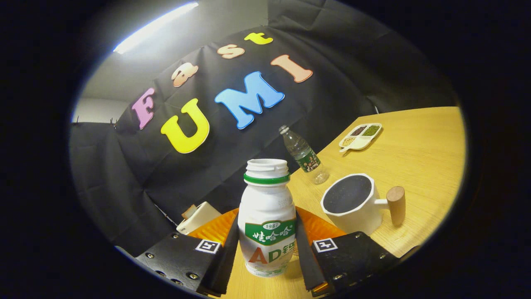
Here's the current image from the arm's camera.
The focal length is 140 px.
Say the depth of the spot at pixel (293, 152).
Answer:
37.4 centimetres or so.
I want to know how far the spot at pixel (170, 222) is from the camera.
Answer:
Around 63.6 centimetres.
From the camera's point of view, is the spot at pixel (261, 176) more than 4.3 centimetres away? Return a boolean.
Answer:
True
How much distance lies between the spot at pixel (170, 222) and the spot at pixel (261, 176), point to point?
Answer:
They're about 100.8 centimetres apart.
